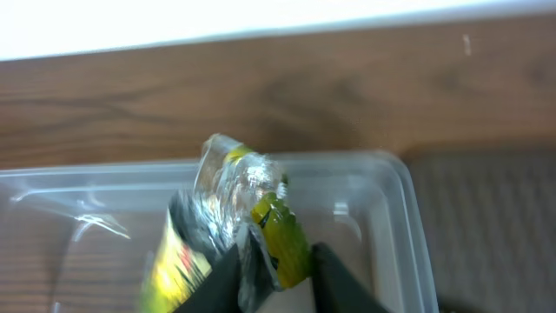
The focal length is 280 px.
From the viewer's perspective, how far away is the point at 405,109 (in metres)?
0.302

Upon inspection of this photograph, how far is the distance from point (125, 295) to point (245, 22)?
33.0 cm

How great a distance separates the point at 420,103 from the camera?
302 mm

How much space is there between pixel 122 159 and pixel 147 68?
0.431ft

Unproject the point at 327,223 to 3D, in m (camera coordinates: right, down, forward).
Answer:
(0.044, 0.061, 0.259)

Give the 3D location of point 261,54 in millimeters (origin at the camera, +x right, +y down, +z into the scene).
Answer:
(-24, -130, 357)

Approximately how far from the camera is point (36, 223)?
0.821 ft

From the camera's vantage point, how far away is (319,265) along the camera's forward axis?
79 mm

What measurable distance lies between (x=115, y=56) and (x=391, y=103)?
0.369 metres

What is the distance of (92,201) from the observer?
0.261 meters

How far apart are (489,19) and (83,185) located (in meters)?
0.468

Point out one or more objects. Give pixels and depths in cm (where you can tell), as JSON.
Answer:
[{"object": "tub", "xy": [365, 188], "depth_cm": 20.9}, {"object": "green-and-silver wrapper", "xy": [252, 204]}]

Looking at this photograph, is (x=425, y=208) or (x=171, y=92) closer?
(x=425, y=208)

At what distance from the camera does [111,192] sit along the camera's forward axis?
24.4cm

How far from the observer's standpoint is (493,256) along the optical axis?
23.3 centimetres

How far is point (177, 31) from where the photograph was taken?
37.0cm

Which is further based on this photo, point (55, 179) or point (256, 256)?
point (55, 179)

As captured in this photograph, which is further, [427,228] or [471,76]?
[471,76]
